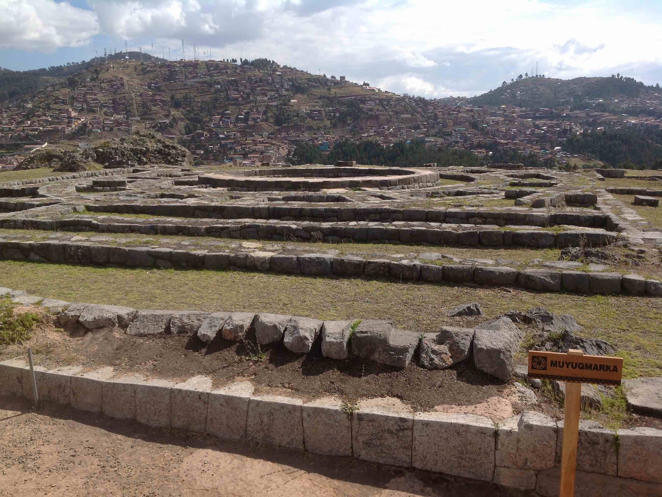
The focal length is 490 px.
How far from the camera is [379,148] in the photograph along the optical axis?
49561mm

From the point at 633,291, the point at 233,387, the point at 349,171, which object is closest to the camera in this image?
the point at 233,387

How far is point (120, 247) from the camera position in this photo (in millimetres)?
9189

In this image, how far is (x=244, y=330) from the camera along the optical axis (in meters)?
5.27

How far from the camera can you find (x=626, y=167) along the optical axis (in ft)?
111

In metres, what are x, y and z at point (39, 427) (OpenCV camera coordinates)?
(-2.71, 1.67, 4.53)

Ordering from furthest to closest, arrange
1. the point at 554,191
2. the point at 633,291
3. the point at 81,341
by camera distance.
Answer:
the point at 554,191 → the point at 633,291 → the point at 81,341

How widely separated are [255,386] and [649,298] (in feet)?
17.9

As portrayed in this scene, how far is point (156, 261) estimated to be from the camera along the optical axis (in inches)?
355

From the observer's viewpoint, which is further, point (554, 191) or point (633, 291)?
point (554, 191)

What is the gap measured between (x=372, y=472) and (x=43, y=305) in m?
4.61

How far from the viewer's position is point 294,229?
1069 centimetres

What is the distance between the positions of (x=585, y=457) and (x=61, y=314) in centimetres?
567

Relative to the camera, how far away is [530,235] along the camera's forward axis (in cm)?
976

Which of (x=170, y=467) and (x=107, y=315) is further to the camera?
(x=107, y=315)

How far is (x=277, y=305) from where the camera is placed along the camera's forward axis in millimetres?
6692

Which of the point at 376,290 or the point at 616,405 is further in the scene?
the point at 376,290

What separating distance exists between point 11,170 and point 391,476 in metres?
34.6

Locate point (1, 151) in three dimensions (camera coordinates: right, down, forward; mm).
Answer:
(-40348, -11815, 59510)

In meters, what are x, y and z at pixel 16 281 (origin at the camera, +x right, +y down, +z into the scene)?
(-5.24, 0.55, 8.12)

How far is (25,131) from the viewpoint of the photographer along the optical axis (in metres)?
72.9

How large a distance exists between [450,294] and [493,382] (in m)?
2.72

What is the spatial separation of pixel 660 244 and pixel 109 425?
9373 mm
